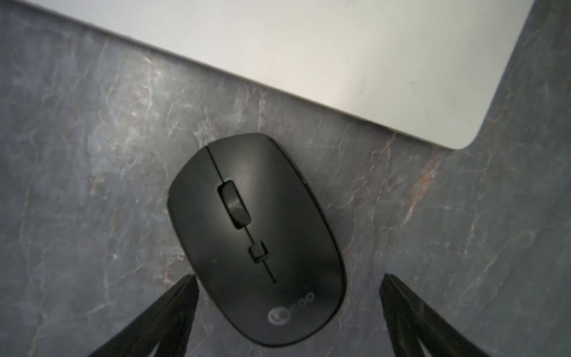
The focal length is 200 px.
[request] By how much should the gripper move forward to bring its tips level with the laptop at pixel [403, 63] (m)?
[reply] Around 0.035 metres
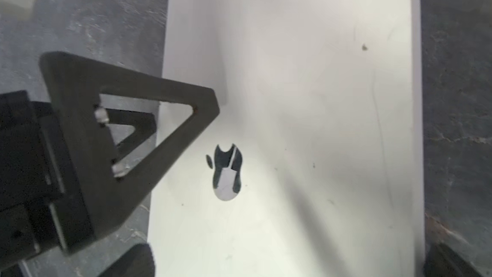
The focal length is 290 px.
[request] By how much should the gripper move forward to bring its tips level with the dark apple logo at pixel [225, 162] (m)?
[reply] Around 0.080 metres
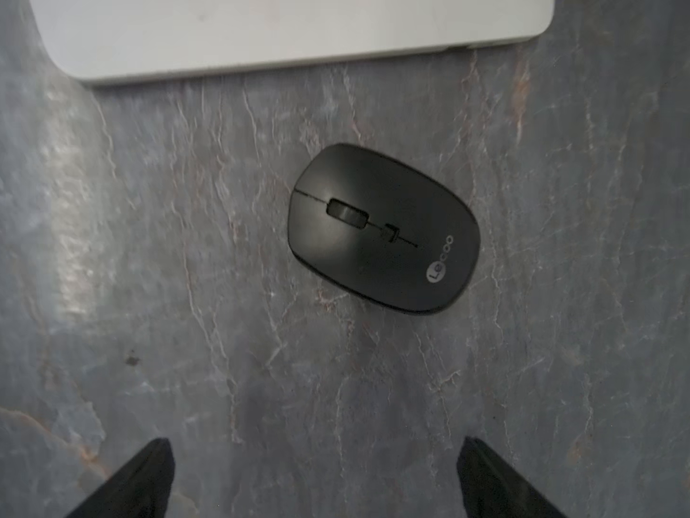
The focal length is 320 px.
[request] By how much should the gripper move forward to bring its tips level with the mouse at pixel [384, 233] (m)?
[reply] Around 0.087 metres
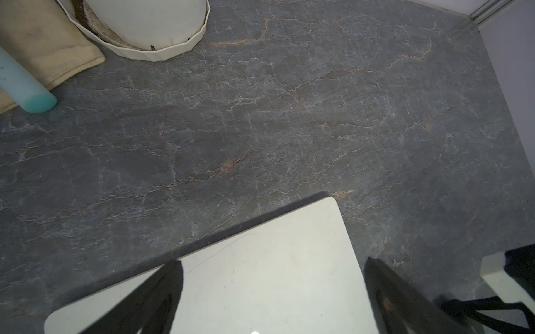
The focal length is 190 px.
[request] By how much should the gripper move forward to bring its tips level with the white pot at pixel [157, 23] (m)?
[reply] Around 0.185 metres
